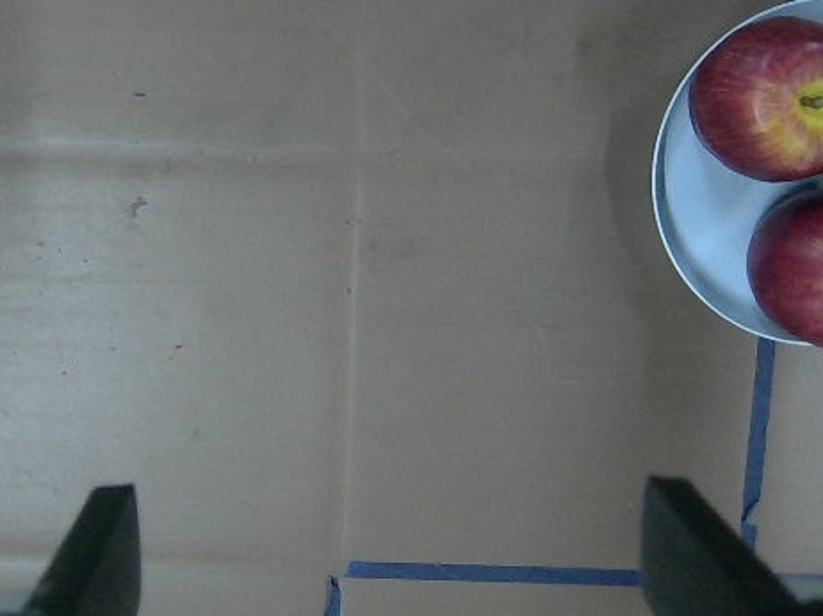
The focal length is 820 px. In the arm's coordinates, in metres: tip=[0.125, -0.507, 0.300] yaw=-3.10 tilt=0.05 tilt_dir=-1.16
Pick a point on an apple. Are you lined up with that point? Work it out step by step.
Apple: at (781, 97)
Spot straight below the gripper: (359, 283)
Error right in the image ≈ 0.194 m
Error up in the image ≈ 0.095 m
Image right, in the arm's axes = (cos(yaw), sin(yaw)) = (cos(-3.10), sin(-3.10)) = (-0.999, -0.042)
Image up, in the arm's axes = (-sin(yaw), cos(yaw)) = (0.042, -0.999)
Move = error right × image right + error up × image up = 0.194 × (-0.999, -0.042) + 0.095 × (0.042, -0.999) = (-0.190, -0.103) m
New position = tip + move = (0.125, -0.507) + (-0.190, -0.103) = (-0.065, -0.610) m
Length of the move = √((-0.190)² + (-0.103)²) = 0.216 m
Lined up (within 0.02 m)? 0.216 ≥ 0.02, so no
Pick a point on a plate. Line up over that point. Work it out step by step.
Plate: at (709, 207)
Spot straight below the gripper: (359, 283)
Error right in the image ≈ 0.191 m
Error up in the image ≈ 0.040 m
Image right, in the arm's axes = (cos(yaw), sin(yaw)) = (cos(-3.10), sin(-3.10)) = (-0.999, -0.042)
Image up, in the arm's axes = (-sin(yaw), cos(yaw)) = (0.042, -0.999)
Move = error right × image right + error up × image up = 0.191 × (-0.999, -0.042) + 0.040 × (0.042, -0.999) = (-0.189, -0.048) m
New position = tip + move = (0.125, -0.507) + (-0.189, -0.048) = (-0.064, -0.555) m
Length of the move = √((-0.189)² + (-0.048)²) = 0.195 m
Lined up already (within 0.02 m)? 0.195 ≥ 0.02, so no
